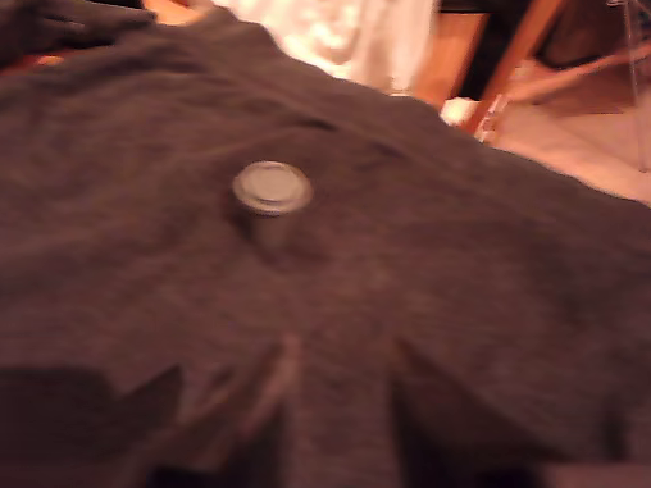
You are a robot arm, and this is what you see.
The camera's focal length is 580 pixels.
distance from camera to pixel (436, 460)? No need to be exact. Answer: 86 millimeters.
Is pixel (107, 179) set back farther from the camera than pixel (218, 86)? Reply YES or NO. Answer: NO
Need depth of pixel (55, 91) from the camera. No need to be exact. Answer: 389 millimeters.
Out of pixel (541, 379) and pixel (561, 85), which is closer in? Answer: I'd say pixel (541, 379).
